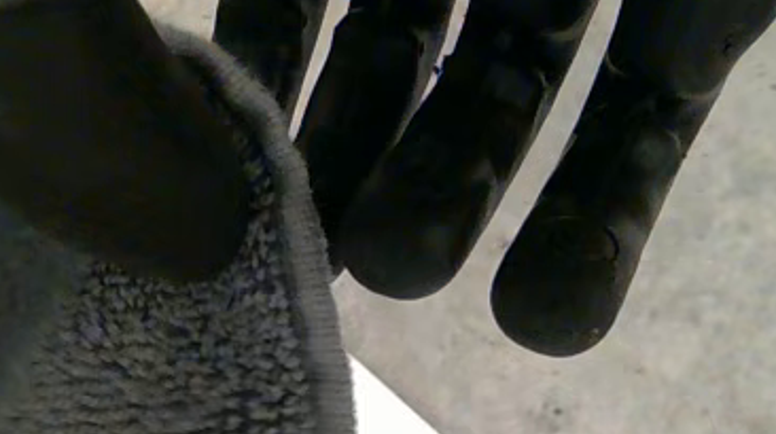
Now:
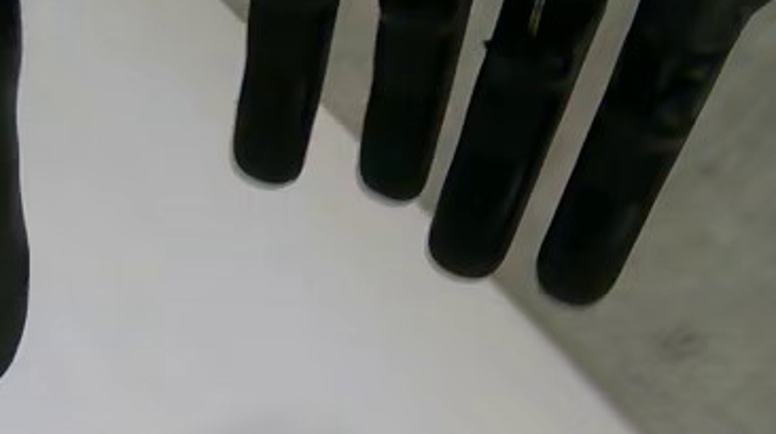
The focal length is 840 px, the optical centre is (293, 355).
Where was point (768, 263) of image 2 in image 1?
[618, 336]
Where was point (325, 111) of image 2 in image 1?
hidden
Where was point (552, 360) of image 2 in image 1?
out of view
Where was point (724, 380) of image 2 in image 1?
out of view
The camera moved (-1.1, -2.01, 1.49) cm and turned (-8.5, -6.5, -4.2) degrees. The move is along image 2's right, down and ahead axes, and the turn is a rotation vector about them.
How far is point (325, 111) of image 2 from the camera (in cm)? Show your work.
Match in image 1: hidden, so can't triangulate
Depth ≈ 73.3 cm
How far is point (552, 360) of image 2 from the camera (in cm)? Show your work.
Match in image 1: out of view, so can't triangulate
Depth ≈ 63.3 cm
